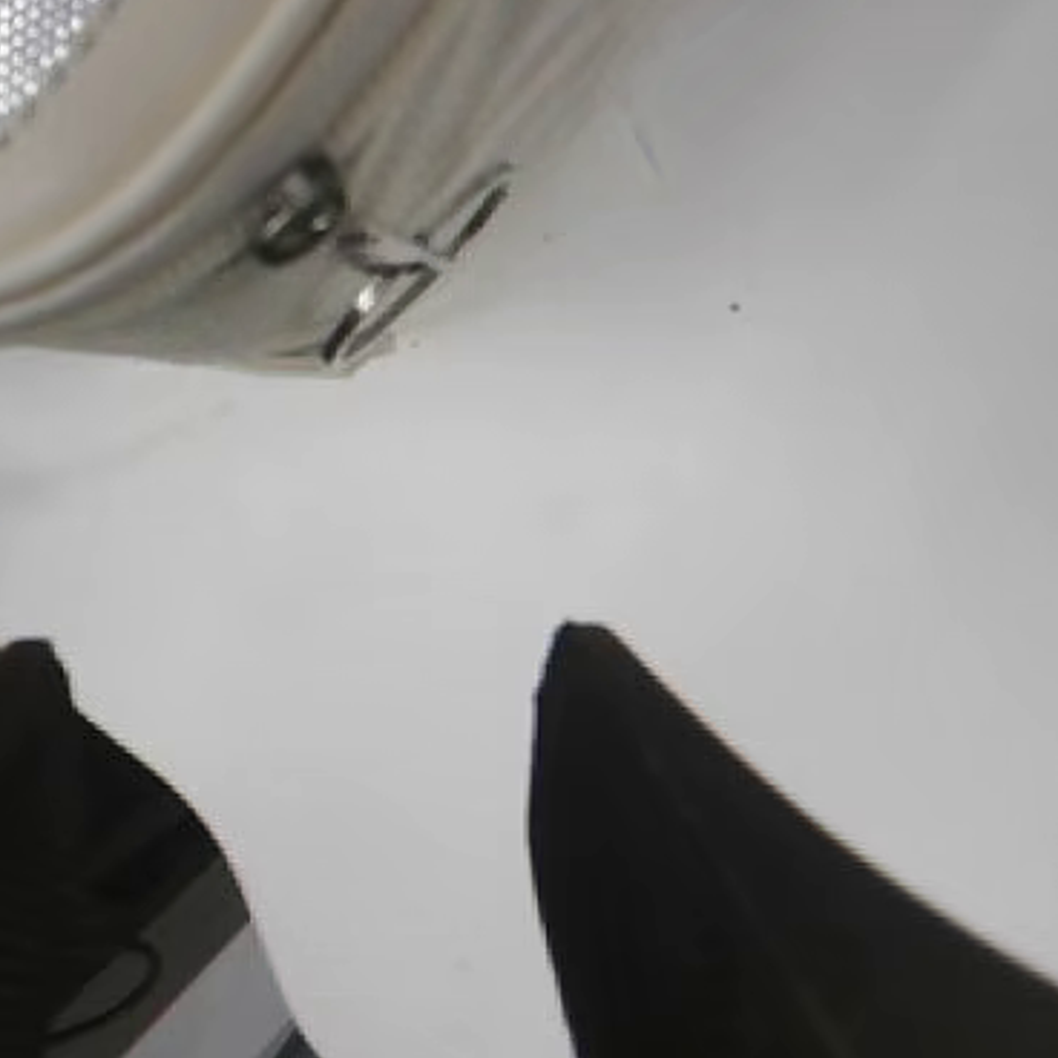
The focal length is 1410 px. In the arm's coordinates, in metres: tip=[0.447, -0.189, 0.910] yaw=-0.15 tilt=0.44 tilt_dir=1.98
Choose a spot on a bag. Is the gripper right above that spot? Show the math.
Bag: at (182, 90)
Spot straight below the gripper: (467, 562)
Gap right in the image ≈ -0.008 m
Gap up in the image ≈ 0.054 m
Image right, in the arm's axes = (cos(yaw), sin(yaw)) = (cos(-0.15), sin(-0.15)) = (0.989, -0.149)
Image up, in the arm's axes = (-sin(yaw), cos(yaw)) = (0.149, 0.989)
Move = gap right × image right + gap up × image up = -0.008 × (0.989, -0.149) + 0.054 × (0.149, 0.989) = (0.000, 0.055) m
Goal = tip + move = (0.447, -0.189) + (0.000, 0.055) = (0.447, -0.134) m
Distance to move = √(0.000² + 0.055²) = 0.055 m
Lined up (within 0.02 m)? 0.055 ≥ 0.02, so no
